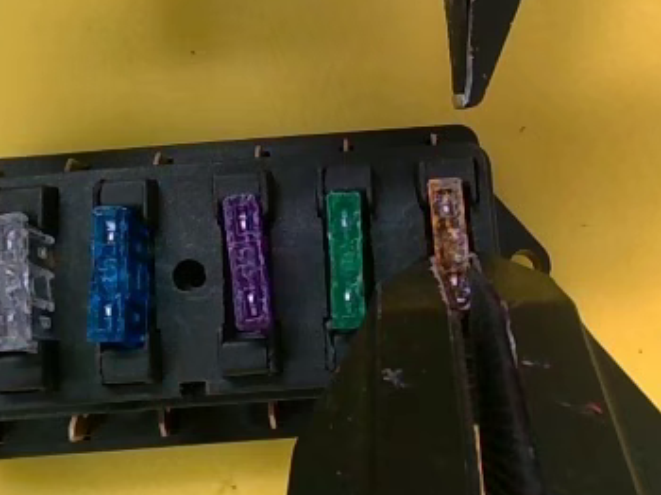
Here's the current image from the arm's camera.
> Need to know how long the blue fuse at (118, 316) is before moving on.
21 mm
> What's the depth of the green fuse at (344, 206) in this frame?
114 mm
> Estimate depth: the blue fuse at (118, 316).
110 mm
